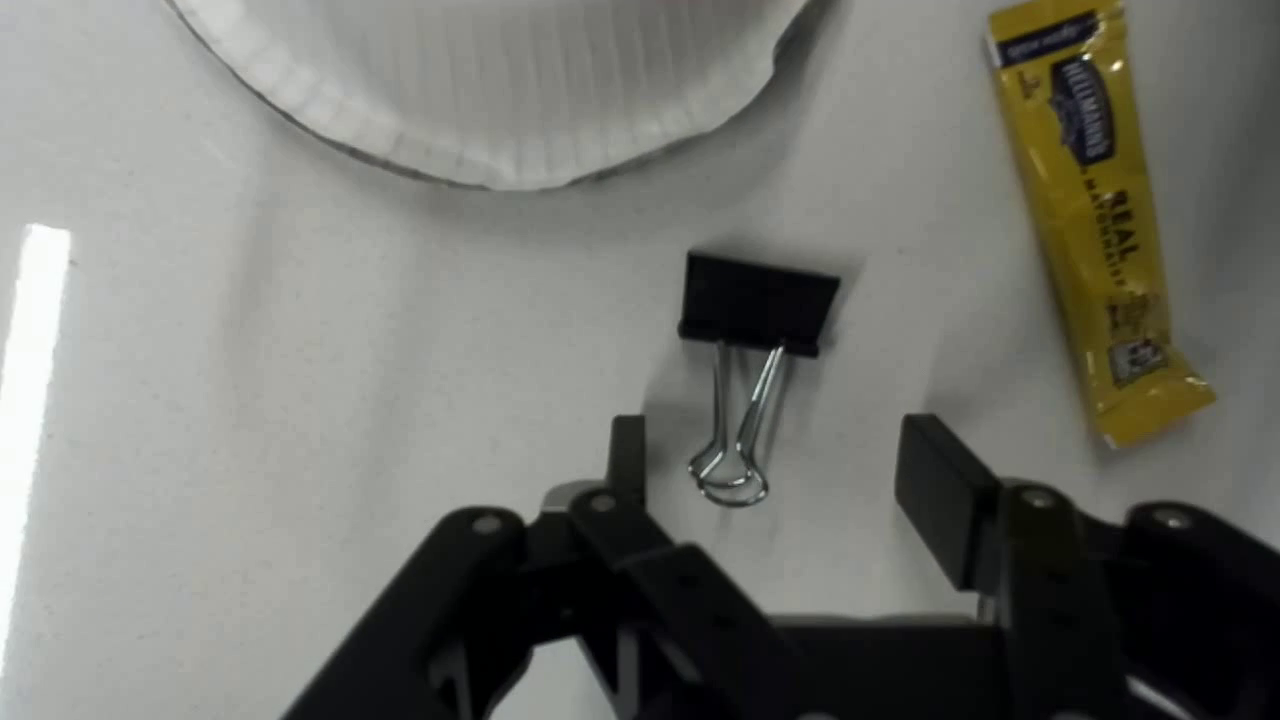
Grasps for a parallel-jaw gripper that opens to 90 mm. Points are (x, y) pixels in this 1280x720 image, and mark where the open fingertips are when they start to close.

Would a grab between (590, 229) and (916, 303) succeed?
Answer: Yes

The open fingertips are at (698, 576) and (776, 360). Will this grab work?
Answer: No

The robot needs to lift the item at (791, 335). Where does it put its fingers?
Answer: [[737, 393], [766, 214]]

